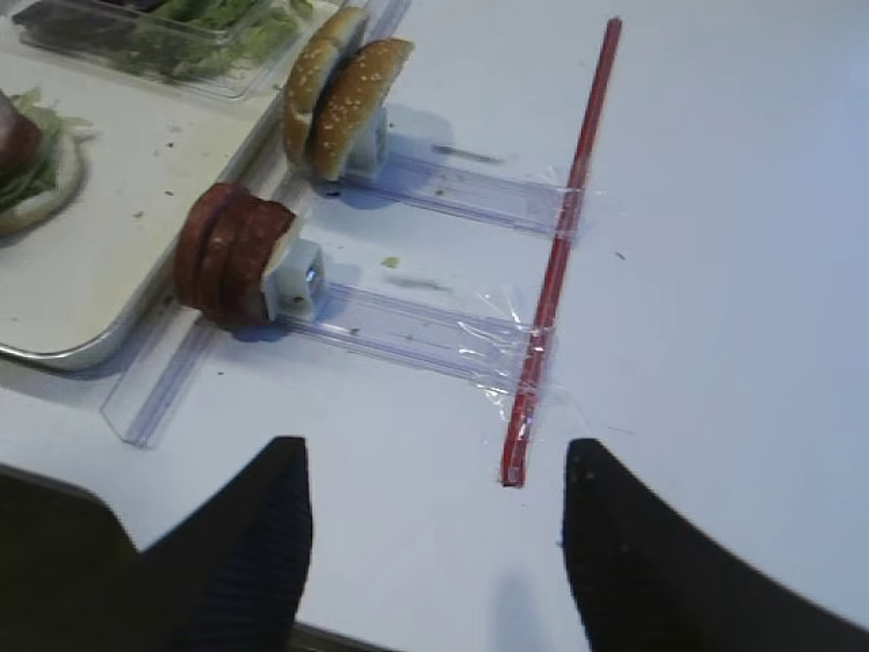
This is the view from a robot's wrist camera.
Projected onto the approach axis, the distance from the fingertips to the red strip located at (564,232) comes to 276 mm.
Relative to the jaws, the side-to-side position of the red strip located at (564,232) is 77 mm right.
